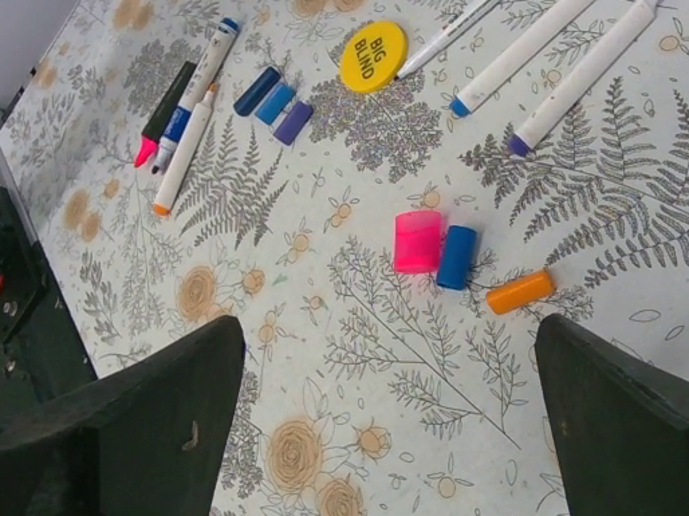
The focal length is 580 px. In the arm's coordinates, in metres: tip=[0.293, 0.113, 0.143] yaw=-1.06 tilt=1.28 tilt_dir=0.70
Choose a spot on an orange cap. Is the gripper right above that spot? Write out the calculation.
Orange cap: pixel (530, 288)
Where the gripper would land: (557, 385)
Gap right in the picture ≈ -0.005 m
Gap up in the picture ≈ 0.044 m
Picture right, in the arm's axes = (cos(yaw), sin(yaw)) = (cos(-1.06), sin(-1.06)) = (0.489, -0.872)
Picture up, in the arm's axes = (-sin(yaw), cos(yaw)) = (0.872, 0.489)
Move = gap right · picture right + gap up · picture up = -0.005 · (0.489, -0.872) + 0.044 · (0.872, 0.489) = (0.036, 0.026) m
Target = tip + move = (0.293, 0.113) + (0.036, 0.026) = (0.329, 0.139) m
Length of the move = √(0.036² + 0.026²) = 0.044 m
Lined up (within 0.02 m)? 0.044 ≥ 0.02, so no
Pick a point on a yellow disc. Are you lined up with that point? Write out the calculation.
Yellow disc: pixel (371, 60)
Where the gripper would land: (557, 385)
Gap right in the picture ≈ -0.095 m
Gap up in the picture ≈ 0.211 m
Picture right, in the arm's axes = (cos(yaw), sin(yaw)) = (cos(-1.06), sin(-1.06)) = (0.489, -0.872)
Picture up, in the arm's axes = (-sin(yaw), cos(yaw)) = (0.872, 0.489)
Move = gap right · picture right + gap up · picture up = -0.095 · (0.489, -0.872) + 0.211 · (0.872, 0.489) = (0.138, 0.186) m
Target = tip + move = (0.293, 0.113) + (0.138, 0.186) = (0.431, 0.299) m
Length of the move = √(0.138² + 0.186²) = 0.232 m
Lined up (within 0.02 m)? 0.232 ≥ 0.02, so no
